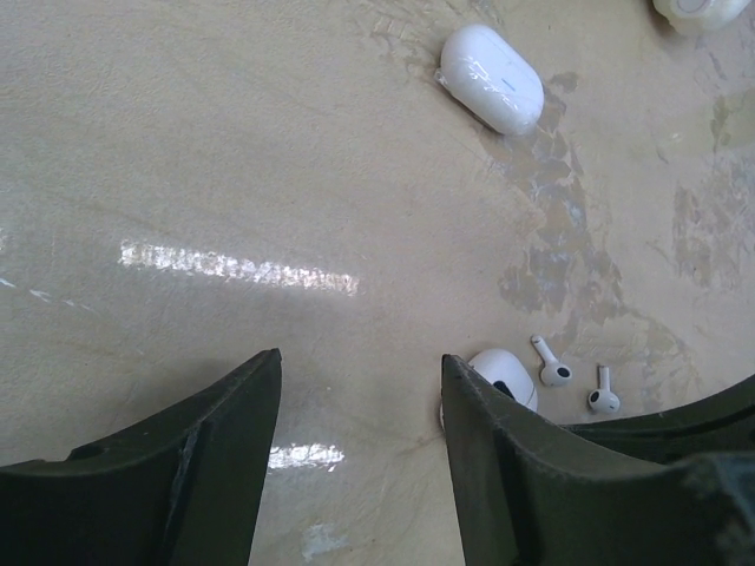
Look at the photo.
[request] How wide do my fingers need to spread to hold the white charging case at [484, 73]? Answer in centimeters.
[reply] Width-wise, the white charging case at [484, 73] comes in at 3.8 centimeters.
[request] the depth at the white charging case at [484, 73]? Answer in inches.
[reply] From where the picture was taken, the white charging case at [484, 73] is about 8.8 inches away.
